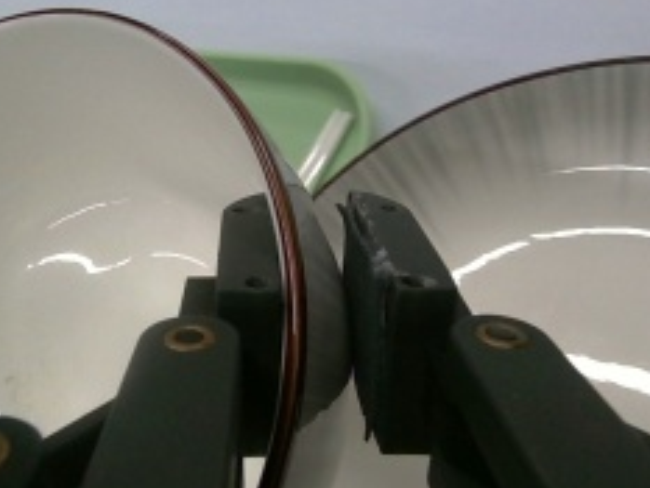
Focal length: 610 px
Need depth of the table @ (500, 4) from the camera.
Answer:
0.202 m
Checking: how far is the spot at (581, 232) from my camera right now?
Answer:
0.161 m
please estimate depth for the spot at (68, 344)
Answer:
0.177 m
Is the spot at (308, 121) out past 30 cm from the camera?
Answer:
No
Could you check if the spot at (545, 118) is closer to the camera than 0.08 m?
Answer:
No
